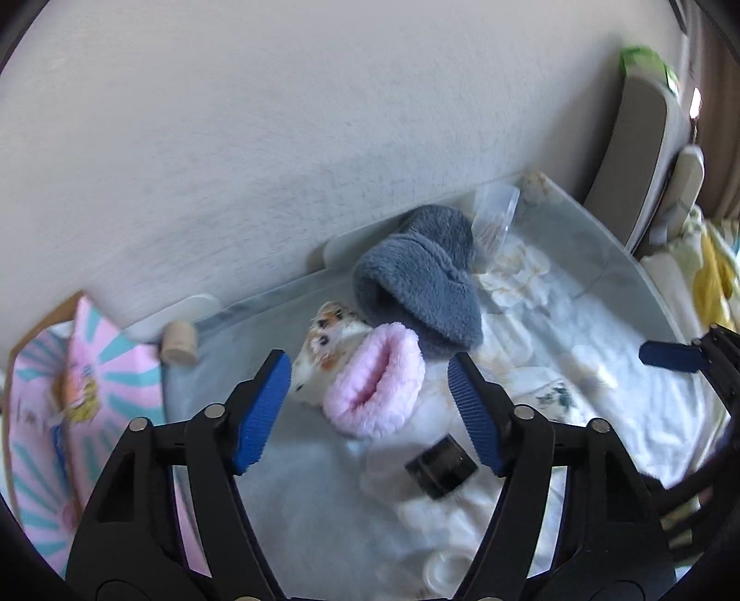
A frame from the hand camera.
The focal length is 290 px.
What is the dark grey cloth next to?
It is next to a clear plastic container, which is just to its right.
The cork seen at (177, 342) or the wall seen at (277, 115), which one's closer? Reply in plain English.
The wall.
What's the depth to the surface at (234, 193)? Reply in plain English.
20.1 cm, roughly.
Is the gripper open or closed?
It is open.
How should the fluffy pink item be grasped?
Close the fingers gently on its sides, since it is soft and will squash.
Estimate the real-world distance between the cork seen at (177, 342) and the wall seen at (277, 115). Reply in plain English.
Best guess: 22.4 cm.
